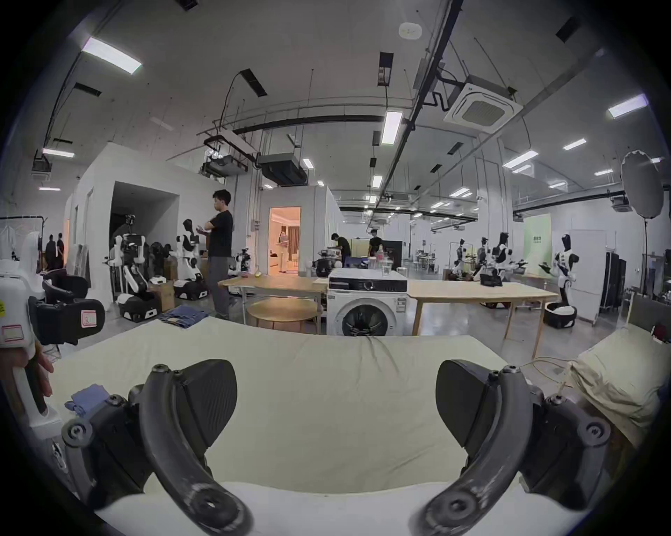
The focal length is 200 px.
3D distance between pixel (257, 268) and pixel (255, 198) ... 2.4 metres.
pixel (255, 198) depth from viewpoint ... 6.1 metres.
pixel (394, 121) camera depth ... 2.8 metres.
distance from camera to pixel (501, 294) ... 1.3 metres.
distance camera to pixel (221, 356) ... 0.7 metres.
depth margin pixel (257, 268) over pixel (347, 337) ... 5.5 metres.
